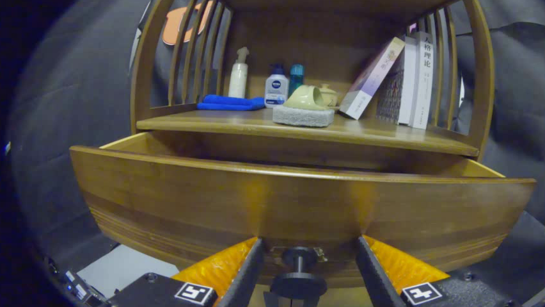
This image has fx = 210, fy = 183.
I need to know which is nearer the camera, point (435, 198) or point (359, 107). Point (435, 198)
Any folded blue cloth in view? Yes
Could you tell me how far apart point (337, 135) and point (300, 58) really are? 41.9 cm
